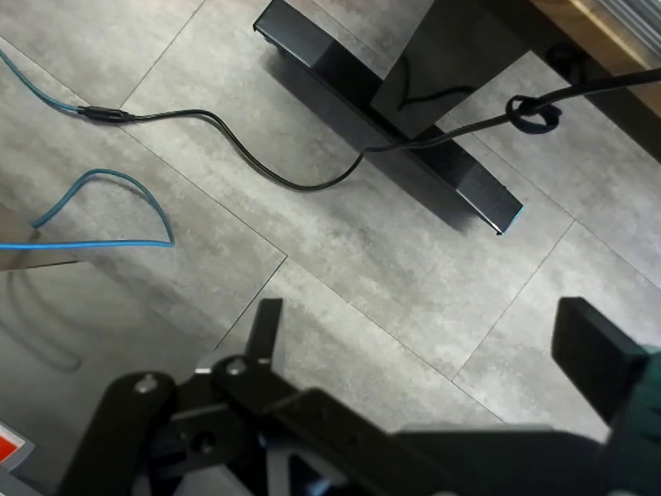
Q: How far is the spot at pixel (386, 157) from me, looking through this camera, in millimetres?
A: 1108 mm
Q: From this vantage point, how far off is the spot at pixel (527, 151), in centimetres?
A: 113.6 cm
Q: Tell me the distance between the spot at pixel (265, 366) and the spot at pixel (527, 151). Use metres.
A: 1.142 m
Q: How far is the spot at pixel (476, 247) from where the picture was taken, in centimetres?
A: 113.6 cm
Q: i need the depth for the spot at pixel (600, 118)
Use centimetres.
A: 114.9 cm
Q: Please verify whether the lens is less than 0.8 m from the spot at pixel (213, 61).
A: nope
